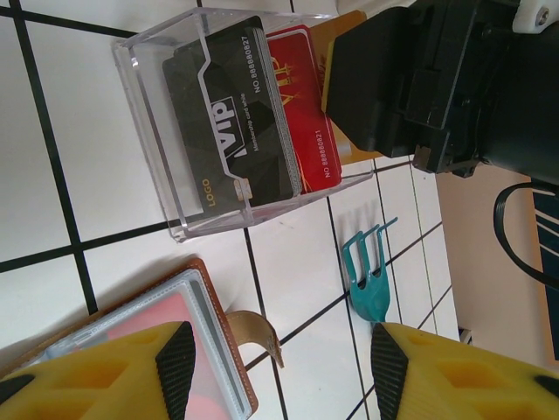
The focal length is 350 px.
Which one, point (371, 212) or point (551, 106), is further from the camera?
point (371, 212)

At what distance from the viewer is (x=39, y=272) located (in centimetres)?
14.0

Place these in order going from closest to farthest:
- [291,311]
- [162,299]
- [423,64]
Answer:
[423,64] → [162,299] → [291,311]

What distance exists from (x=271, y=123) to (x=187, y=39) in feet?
0.20

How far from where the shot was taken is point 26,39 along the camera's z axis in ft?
0.47

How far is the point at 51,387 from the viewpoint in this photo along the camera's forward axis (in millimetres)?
60

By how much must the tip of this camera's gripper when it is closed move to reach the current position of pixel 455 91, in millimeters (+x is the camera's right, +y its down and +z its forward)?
(62, -77, 28)

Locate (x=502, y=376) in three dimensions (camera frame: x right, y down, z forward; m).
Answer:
(0.042, 0.030, 0.063)

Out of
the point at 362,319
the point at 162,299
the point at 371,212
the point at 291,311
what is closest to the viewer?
the point at 162,299

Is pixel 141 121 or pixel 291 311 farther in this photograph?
pixel 291 311

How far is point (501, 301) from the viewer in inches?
21.33

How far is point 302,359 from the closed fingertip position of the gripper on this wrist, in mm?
180

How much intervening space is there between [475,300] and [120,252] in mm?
582

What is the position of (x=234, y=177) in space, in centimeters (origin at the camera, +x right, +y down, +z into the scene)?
(-2.3, -1.8, 18.3)

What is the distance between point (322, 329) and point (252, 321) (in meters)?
0.10

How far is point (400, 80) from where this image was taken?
144 millimetres

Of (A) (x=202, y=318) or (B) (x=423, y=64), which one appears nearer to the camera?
(B) (x=423, y=64)

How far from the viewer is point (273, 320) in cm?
23.8

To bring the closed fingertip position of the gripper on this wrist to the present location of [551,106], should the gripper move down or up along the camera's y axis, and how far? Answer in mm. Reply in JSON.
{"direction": "up", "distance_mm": 67}

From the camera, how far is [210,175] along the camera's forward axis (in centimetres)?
18.8

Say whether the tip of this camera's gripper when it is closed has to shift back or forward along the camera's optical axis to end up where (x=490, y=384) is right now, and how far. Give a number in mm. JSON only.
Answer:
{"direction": "back", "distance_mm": 29}

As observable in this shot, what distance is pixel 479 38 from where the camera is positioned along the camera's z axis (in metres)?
0.11

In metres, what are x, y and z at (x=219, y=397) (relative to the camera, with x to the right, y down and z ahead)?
(-0.031, 0.100, 0.185)

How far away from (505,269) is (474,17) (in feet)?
1.75

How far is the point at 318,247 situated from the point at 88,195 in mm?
177

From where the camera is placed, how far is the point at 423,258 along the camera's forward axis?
0.45 m

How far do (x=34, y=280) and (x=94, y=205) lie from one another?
1.54 inches
